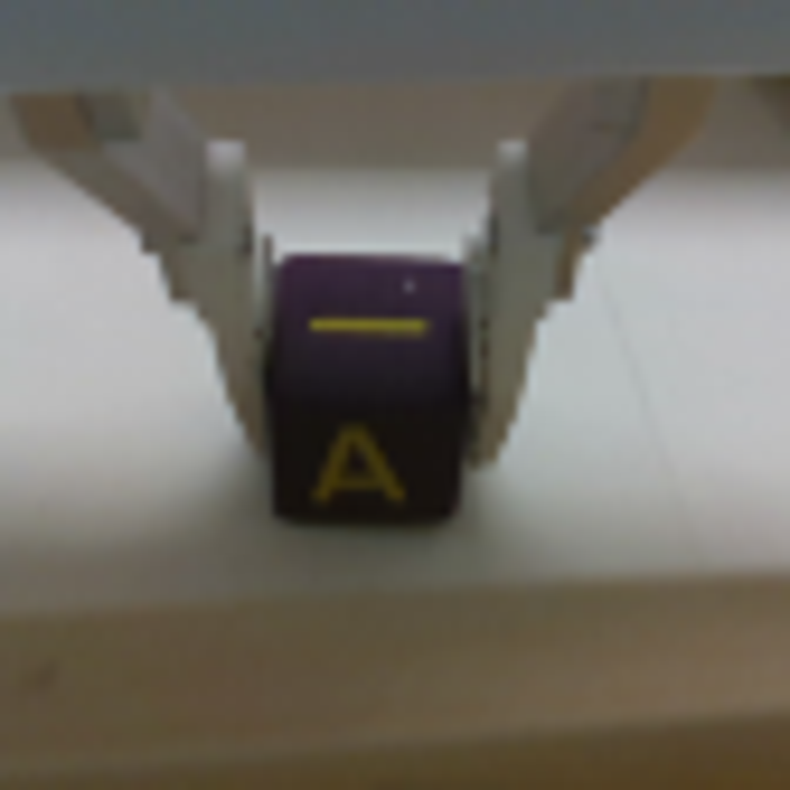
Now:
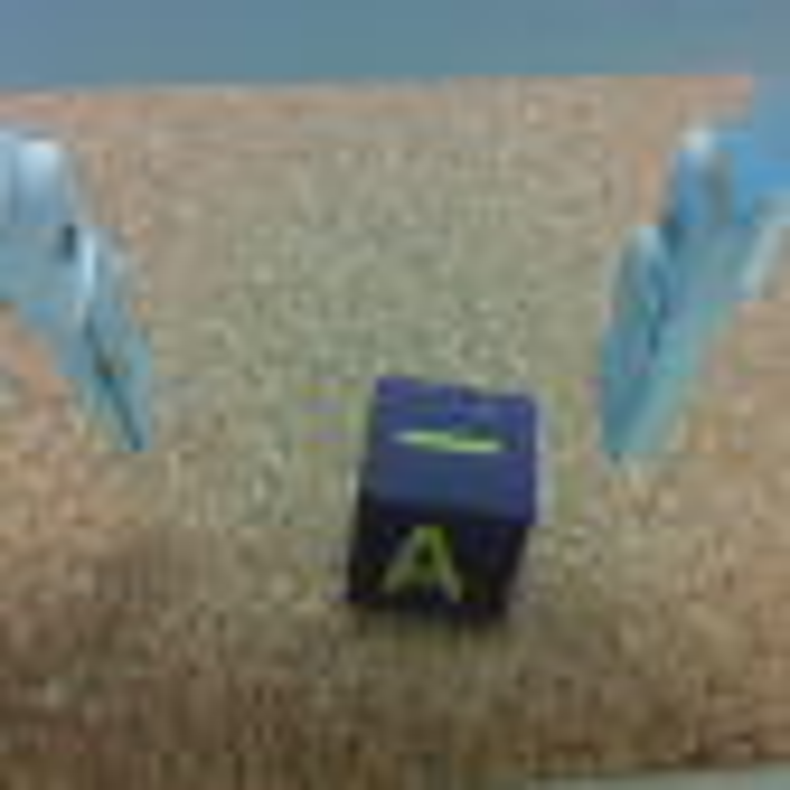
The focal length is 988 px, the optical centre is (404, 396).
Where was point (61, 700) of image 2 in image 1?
out of view
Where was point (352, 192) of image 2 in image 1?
out of view
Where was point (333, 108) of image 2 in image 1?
out of view
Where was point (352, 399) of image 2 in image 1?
out of view
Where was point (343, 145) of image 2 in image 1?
out of view
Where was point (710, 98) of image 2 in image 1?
out of view
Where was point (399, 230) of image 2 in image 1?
out of view
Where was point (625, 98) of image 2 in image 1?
out of view
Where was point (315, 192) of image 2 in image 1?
out of view
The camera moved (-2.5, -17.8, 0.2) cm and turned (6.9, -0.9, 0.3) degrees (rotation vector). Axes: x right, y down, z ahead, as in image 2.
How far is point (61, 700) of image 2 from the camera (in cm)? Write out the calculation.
In image 1: out of view, so can't triangulate
Depth ≈ 19.7 cm
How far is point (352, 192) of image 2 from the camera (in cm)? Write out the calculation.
In image 1: out of view, so can't triangulate
Depth ≈ 33.8 cm
